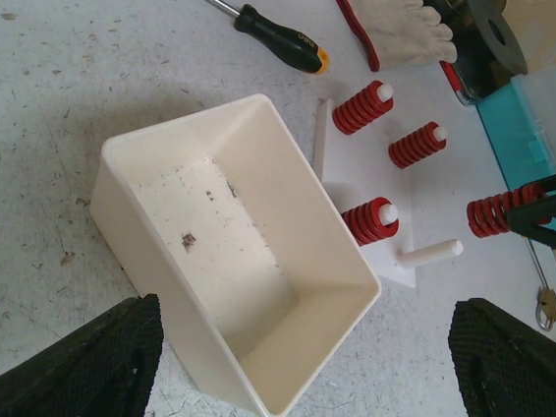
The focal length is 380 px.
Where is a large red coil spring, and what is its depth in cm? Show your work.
Position in the image: (364, 107)
Endpoints: (353, 95), (370, 122)
Span in the image = sqrt((370 - 353)^2 + (122 - 95)^2) = 32 px
Actual span ≈ 2.9 cm
Distance = focal length * actual span / span in the image = 380 * 2.9 / 32 = 34.4 cm
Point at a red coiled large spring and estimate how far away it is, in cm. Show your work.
Position in the image: (427, 141)
Endpoints: (392, 160), (445, 130)
Span in the image = sqrt((445 - 392)^2 + (160 - 130)^2) = 61 px
Actual span ≈ 6.4 cm
Distance = focal length * actual span / span in the image = 380 * 6.4 / 61 = 39.9 cm
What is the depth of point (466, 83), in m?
0.641
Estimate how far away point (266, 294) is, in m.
0.270
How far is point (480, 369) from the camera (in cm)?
8.1
